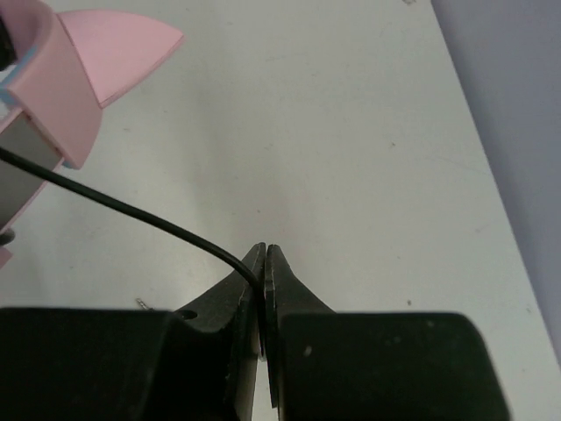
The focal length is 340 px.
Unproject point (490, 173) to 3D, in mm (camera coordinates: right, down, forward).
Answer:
(316, -64, 513)

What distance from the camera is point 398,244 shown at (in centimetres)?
43.0

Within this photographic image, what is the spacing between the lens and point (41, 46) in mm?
96

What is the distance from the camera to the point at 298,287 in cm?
9.7

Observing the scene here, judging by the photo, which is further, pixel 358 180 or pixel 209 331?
pixel 358 180

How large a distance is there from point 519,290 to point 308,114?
38.5 centimetres

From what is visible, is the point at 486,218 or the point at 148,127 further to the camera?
the point at 486,218

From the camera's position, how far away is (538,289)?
1.627ft

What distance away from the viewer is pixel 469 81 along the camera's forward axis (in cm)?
53.9

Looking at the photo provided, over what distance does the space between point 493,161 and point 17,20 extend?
584mm

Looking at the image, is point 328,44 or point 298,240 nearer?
point 298,240

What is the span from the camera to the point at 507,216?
51.9 centimetres

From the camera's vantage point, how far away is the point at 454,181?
0.48m

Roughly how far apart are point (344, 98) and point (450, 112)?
0.18m

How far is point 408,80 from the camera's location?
50.1cm

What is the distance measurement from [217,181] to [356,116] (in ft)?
0.69

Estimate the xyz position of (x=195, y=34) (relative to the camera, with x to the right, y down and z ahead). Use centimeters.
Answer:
(-10.2, -21.5, 40.5)

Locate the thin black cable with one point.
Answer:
[131,210]
